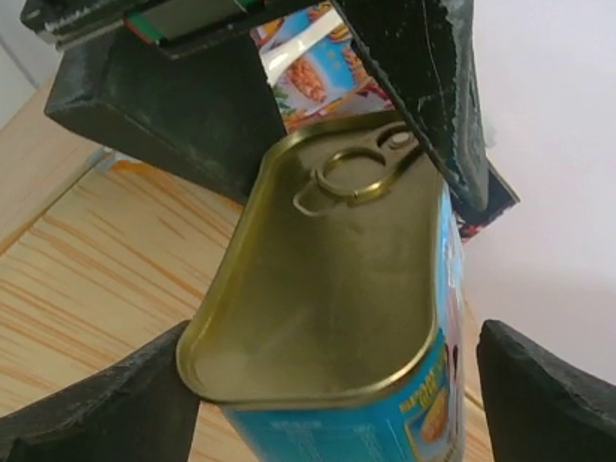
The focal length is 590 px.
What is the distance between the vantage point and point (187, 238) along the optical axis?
0.286 metres

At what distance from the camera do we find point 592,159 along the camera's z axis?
2.100 ft

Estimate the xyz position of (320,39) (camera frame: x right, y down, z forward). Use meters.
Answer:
(0.007, -0.097, 0.304)

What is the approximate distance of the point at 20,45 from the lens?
794 millimetres

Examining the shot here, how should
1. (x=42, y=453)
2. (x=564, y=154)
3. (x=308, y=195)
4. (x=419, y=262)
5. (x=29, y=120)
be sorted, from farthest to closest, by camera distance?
(x=564, y=154) > (x=29, y=120) > (x=308, y=195) > (x=419, y=262) > (x=42, y=453)

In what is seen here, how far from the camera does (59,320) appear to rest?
30.8cm

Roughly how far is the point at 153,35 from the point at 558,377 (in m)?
0.097

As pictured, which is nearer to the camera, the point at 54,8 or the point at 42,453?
the point at 42,453

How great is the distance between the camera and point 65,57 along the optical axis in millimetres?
144

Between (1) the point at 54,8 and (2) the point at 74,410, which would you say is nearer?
(2) the point at 74,410

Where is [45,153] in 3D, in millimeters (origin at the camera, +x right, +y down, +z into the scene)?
(-142, -42, 329)

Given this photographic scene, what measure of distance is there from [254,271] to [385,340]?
0.131 feet

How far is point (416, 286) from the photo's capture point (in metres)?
0.116

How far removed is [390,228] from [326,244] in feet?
0.050

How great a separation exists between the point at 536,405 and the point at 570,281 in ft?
2.083

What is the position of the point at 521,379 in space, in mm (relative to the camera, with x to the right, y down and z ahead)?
(42, 29, 111)

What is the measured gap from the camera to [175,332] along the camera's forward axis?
133 millimetres

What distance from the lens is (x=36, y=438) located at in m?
0.076

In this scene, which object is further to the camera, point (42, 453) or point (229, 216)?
point (229, 216)

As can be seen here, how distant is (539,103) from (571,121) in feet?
0.136

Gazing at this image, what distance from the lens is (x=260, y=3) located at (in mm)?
101

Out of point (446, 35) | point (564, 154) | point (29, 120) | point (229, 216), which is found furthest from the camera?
point (564, 154)

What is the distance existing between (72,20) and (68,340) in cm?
24.1
